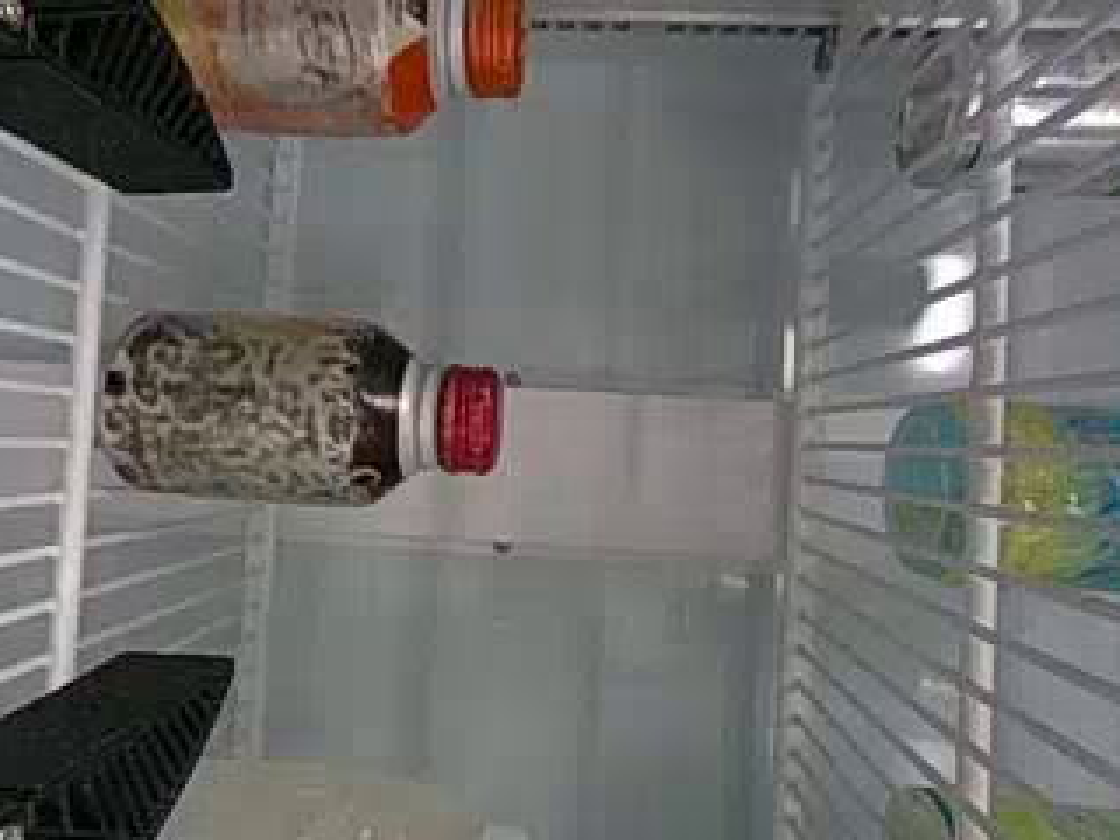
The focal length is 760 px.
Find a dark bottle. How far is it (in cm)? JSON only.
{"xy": [264, 407], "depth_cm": 23.9}
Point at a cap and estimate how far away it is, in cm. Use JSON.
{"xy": [467, 421], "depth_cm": 24.9}
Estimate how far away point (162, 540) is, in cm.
36.0
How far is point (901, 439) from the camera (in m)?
0.277
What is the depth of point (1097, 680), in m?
0.167
